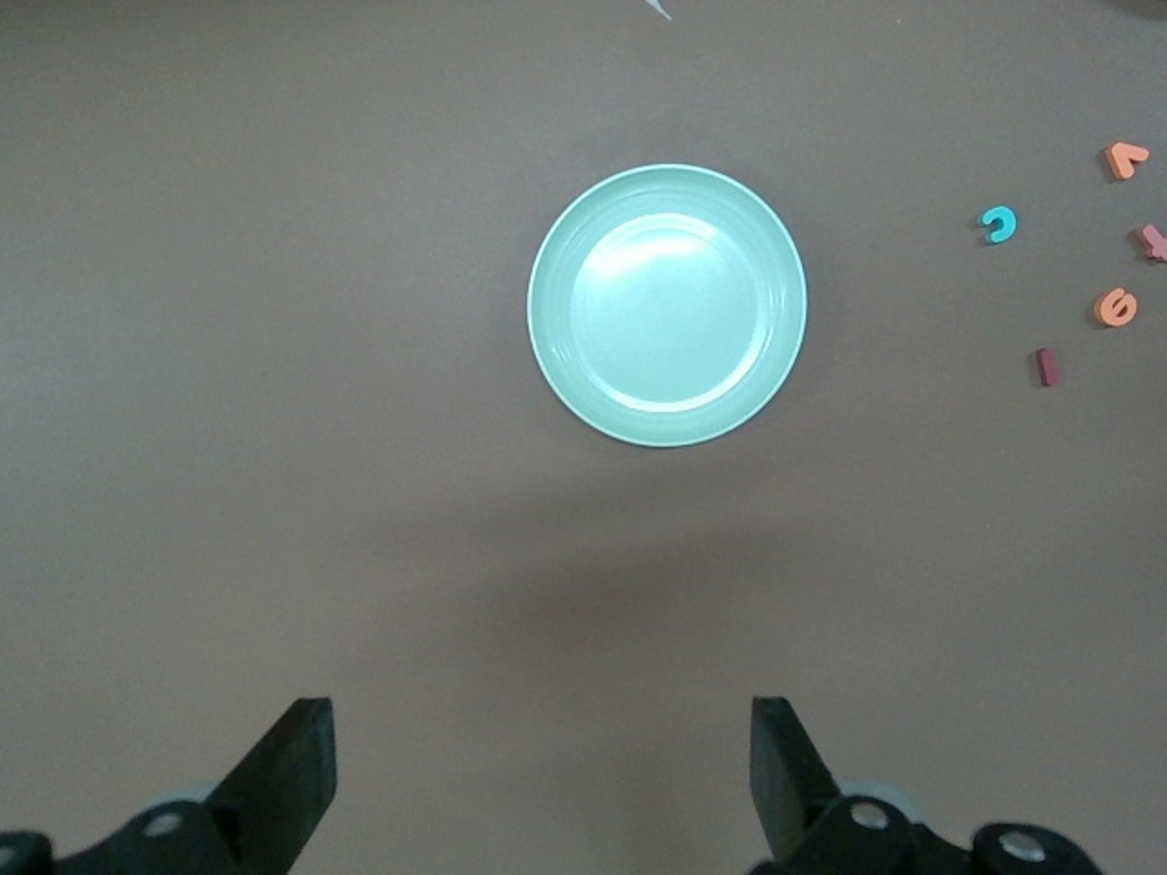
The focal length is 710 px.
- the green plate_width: 19.6 cm
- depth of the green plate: 51.8 cm
